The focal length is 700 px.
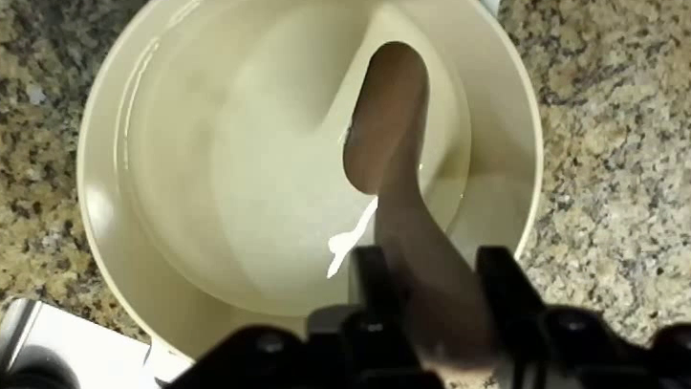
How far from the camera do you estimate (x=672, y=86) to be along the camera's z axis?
0.507 m

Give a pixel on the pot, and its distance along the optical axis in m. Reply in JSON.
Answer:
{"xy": [507, 136], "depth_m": 0.415}

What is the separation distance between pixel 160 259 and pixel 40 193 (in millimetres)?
94

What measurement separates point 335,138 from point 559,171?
16.6 centimetres

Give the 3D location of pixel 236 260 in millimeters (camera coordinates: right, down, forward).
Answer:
(-75, 45, 473)

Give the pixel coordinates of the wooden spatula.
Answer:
[391,124]

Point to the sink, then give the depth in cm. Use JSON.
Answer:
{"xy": [102, 365], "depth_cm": 64.8}

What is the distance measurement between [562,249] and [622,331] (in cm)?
9.0

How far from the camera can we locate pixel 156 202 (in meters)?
0.447

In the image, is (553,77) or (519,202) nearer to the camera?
(519,202)

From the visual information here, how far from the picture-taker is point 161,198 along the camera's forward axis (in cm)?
44.8

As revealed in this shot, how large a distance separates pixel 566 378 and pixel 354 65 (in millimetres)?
358

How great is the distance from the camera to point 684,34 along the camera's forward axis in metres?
0.499

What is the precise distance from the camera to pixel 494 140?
43.2 centimetres

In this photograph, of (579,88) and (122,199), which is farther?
(579,88)

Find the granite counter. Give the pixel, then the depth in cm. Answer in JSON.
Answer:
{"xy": [10, 202], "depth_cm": 45.1}

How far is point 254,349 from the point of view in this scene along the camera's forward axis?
0.380 feet

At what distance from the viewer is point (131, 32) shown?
33.6cm

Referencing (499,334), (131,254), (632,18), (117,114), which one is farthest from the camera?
(632,18)

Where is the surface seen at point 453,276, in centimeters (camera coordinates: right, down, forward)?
(2.5, 1.9, 16.2)

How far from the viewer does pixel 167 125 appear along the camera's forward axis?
1.435 ft
